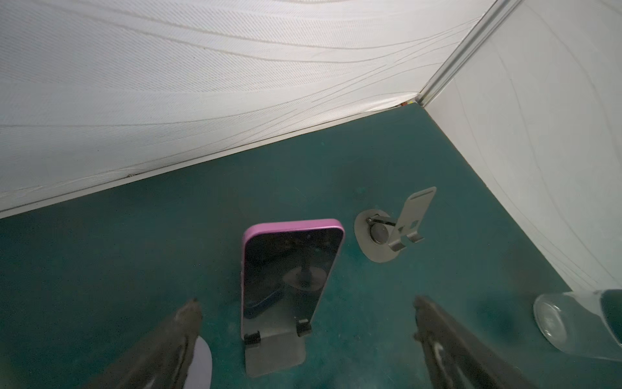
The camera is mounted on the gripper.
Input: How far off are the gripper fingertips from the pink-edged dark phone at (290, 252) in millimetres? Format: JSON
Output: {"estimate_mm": 60}
